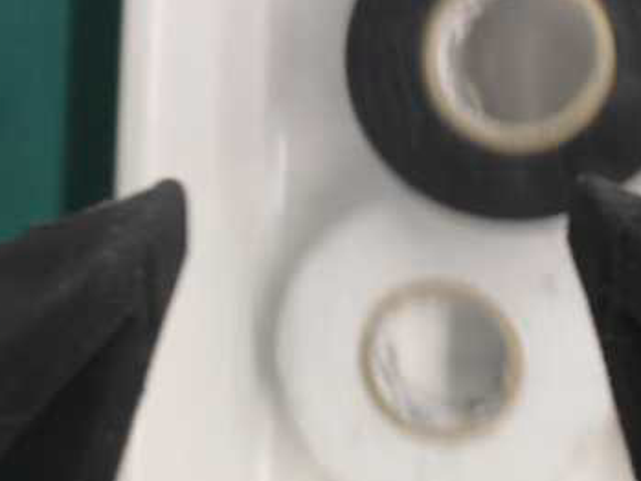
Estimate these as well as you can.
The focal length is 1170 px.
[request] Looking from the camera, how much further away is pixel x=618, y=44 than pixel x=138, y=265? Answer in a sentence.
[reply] The extra depth of pixel x=618, y=44 over pixel x=138, y=265 is 75 mm.
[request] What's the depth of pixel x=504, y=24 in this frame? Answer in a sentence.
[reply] Pixel x=504, y=24 lies at roughly 244 mm from the camera.
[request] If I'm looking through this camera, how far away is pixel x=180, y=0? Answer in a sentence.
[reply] The camera is separated from pixel x=180, y=0 by 239 mm.
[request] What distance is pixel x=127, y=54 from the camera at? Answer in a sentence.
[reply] Looking through the camera, pixel x=127, y=54 is about 232 mm away.
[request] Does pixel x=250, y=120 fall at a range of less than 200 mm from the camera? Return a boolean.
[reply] false
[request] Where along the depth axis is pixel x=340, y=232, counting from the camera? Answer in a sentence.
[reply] From the lens, pixel x=340, y=232 is about 257 mm away.
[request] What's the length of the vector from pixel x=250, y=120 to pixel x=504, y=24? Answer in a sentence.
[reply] Pixel x=250, y=120 and pixel x=504, y=24 sit about 63 mm from each other.
